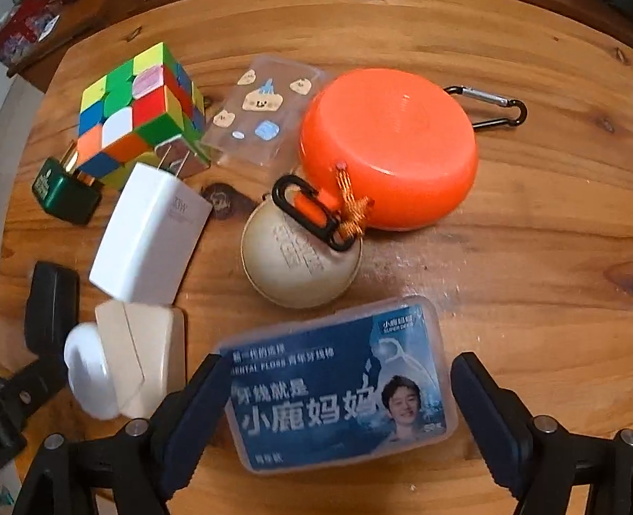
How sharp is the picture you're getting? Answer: Slightly soft, but objects are recognizable.
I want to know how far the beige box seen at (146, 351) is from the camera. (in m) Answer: 0.130
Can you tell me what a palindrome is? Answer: A palindrome is a word or phrase that reads the same forwards and backwards, such as "level".
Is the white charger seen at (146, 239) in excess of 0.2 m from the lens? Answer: no
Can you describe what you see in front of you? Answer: I see a wooden table with a group of small items on it, including a colorful puzzle cube, a round orange case with a carabiner, a white charger and a blue box with Chinese writing. There is also a green padlock-like object, a small clear case with cartoon stickers and a round beige item. Black gripper fingers reach in from the bottom of the view.
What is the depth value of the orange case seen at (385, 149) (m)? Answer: 0.109
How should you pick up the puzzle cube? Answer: Grip it gently by two opposite faces so that its layers don't twist.
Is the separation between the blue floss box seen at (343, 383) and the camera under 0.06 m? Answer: no
